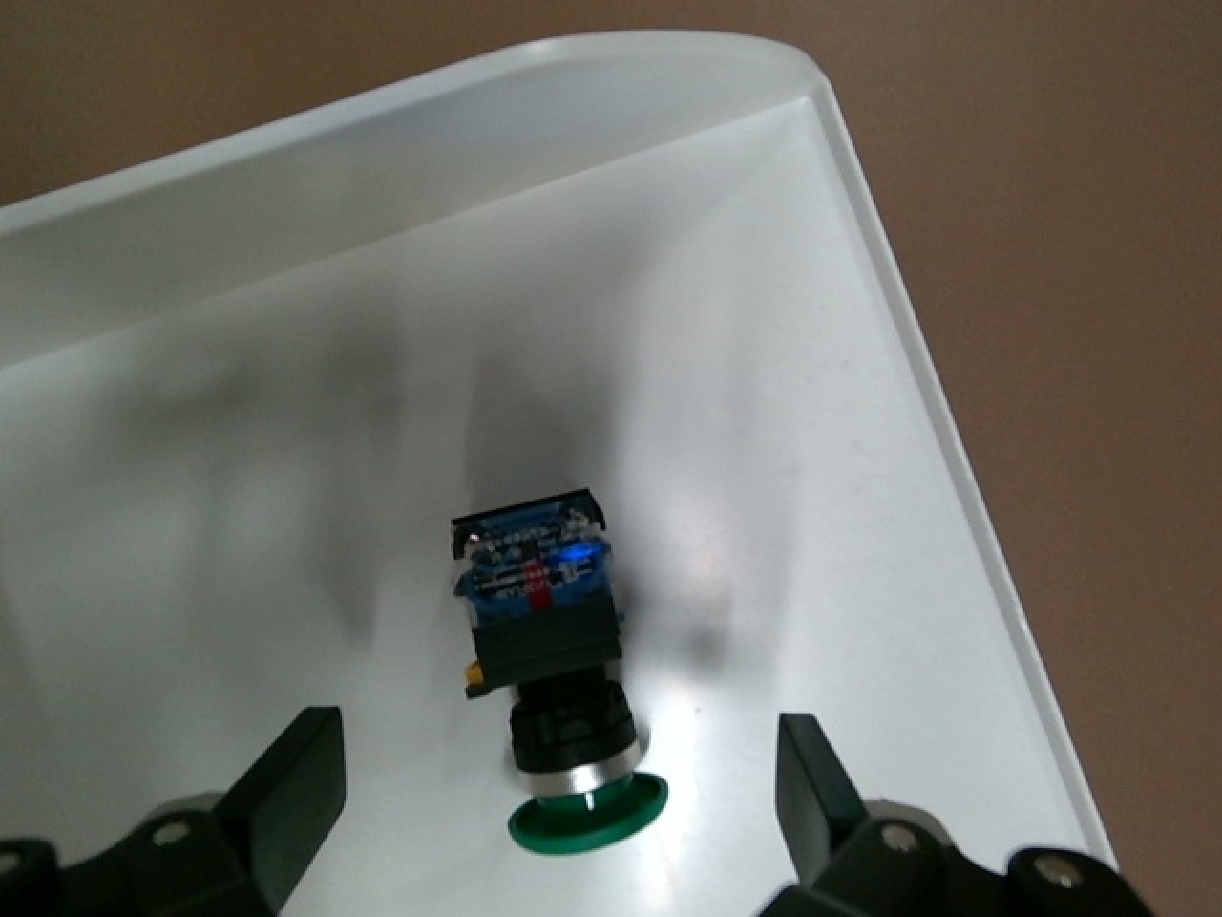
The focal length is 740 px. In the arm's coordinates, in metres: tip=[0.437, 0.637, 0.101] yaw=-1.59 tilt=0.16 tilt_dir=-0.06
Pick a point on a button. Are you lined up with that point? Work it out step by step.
Button: pixel (550, 652)
Where the gripper would land: (567, 729)
Offset right in the picture ≈ -0.003 m
Offset up in the picture ≈ 0.017 m
Picture right, in the arm's axes = (cos(yaw), sin(yaw)) = (cos(-1.59), sin(-1.59)) = (-0.019, -1.000)
Picture up, in the arm's axes = (-sin(yaw), cos(yaw)) = (1.000, -0.019)
Move = offset right * picture right + offset up * picture up = -0.003 * (-0.019, -1.000) + 0.017 * (1.000, -0.019) = (0.017, 0.003) m
New position = tip + move = (0.437, 0.637) + (0.017, 0.003) = (0.454, 0.640) m
Length of the move = sqrt(0.017^2 + 0.003^2) = 0.017 m
Lined up (within 0.02 m)? 0.017 < 0.02, so yes
